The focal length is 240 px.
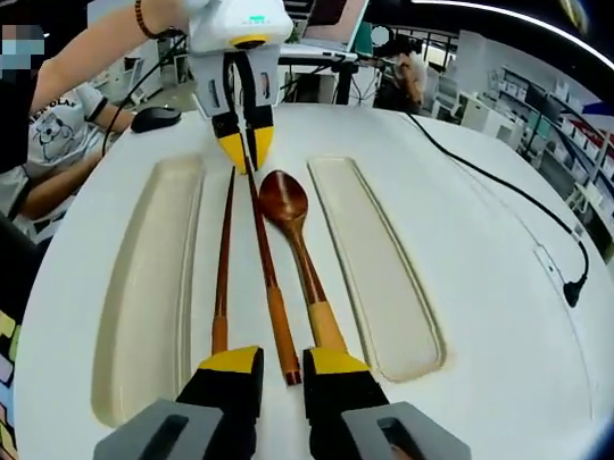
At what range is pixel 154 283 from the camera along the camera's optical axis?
0.14 meters

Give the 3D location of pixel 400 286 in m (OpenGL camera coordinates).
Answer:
(0.067, -0.040, -0.159)

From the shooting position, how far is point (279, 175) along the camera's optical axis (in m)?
0.21

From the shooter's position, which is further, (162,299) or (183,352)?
(162,299)

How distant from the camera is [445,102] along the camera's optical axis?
7.979 feet

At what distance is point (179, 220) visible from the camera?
0.586 ft

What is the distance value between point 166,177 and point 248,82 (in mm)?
132

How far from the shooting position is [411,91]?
5.781 feet

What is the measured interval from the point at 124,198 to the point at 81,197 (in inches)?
3.21

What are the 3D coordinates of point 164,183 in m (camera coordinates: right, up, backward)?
(-0.147, 0.051, -0.215)

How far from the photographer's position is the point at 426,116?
1.98 meters

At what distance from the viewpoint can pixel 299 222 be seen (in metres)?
0.18

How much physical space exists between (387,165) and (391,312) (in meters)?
0.20

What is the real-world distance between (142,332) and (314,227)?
0.480 feet

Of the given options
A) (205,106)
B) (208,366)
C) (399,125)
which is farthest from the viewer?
(399,125)

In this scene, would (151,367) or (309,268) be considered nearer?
(151,367)

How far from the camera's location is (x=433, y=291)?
15.8cm

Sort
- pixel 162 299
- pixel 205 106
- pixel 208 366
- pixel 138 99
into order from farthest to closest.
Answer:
pixel 138 99 > pixel 205 106 > pixel 162 299 > pixel 208 366

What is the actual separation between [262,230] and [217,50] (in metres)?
0.15

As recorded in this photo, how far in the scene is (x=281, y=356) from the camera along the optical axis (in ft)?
0.38

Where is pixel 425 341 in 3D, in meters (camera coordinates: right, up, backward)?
(0.078, -0.070, -0.129)

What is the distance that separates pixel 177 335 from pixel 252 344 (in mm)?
45

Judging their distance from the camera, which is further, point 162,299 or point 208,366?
point 162,299
